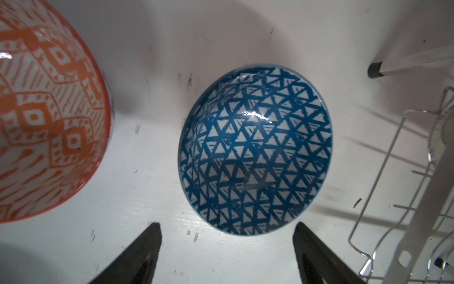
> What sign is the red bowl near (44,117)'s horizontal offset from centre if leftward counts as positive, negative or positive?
Positive
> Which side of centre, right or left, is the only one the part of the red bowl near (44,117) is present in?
Left
